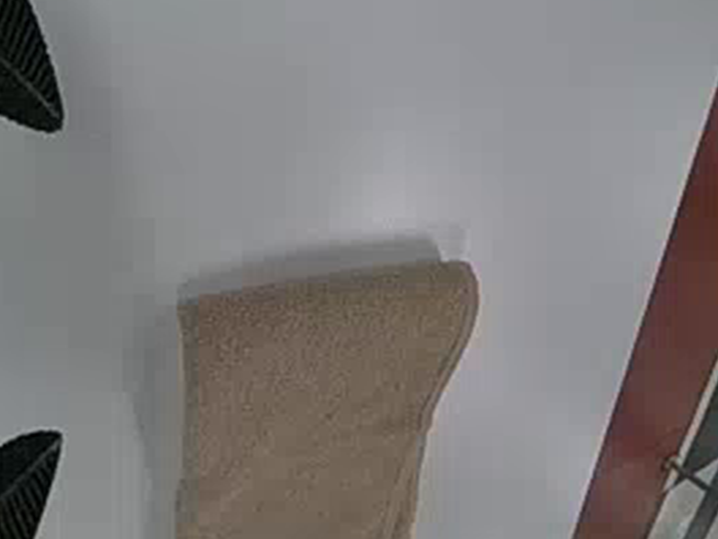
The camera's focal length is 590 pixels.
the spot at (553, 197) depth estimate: 403mm.
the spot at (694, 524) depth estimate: 4052mm.
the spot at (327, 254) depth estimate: 315mm.
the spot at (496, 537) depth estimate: 582mm.
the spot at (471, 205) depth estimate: 362mm.
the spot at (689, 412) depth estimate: 3166mm.
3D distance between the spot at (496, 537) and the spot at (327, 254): 407mm.
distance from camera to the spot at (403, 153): 316mm.
